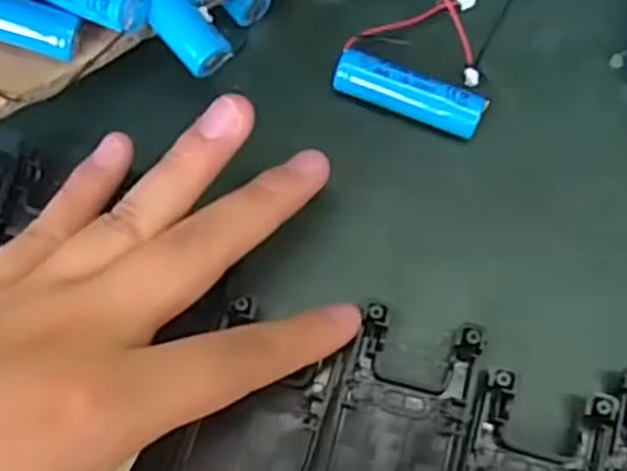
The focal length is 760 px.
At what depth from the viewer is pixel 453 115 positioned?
245 mm

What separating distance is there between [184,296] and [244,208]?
0.029m

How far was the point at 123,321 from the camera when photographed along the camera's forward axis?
0.187 m

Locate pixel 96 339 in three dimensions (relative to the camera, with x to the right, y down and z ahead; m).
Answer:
(-0.051, 0.025, 0.182)

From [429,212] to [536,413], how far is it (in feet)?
0.232

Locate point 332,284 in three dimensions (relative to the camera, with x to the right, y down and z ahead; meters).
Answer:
(0.006, 0.016, 0.241)

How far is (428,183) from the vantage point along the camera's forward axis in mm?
251

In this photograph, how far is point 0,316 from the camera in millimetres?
183

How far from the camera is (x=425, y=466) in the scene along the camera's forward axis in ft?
0.740

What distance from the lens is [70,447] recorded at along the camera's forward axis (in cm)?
17.2

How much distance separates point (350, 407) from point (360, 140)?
0.288 feet

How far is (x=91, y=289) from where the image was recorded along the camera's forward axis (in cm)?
19.1

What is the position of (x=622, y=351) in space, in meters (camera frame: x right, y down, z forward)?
(0.095, 0.036, 0.230)

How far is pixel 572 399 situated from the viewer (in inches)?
8.96

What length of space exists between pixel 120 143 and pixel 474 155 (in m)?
0.113

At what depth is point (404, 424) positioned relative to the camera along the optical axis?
0.750 feet
